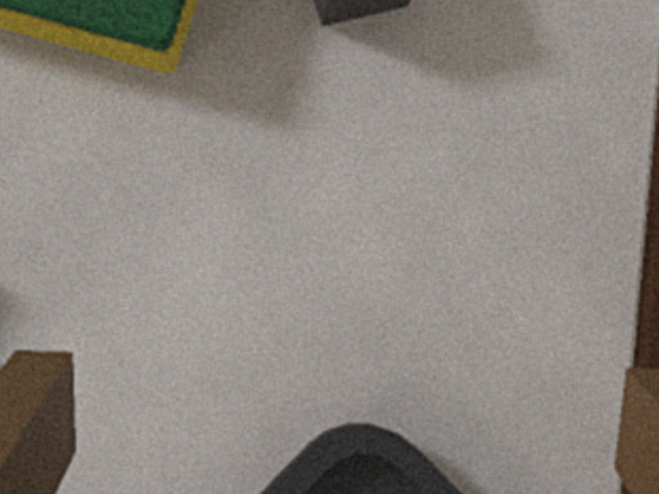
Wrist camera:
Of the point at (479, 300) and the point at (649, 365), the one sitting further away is the point at (649, 365).
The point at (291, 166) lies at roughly 249 millimeters from the camera.
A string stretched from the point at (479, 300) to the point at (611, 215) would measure 48 millimeters.
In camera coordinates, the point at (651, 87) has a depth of 264 millimeters.
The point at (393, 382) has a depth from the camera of 244 millimeters.
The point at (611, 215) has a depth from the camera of 257 millimeters.
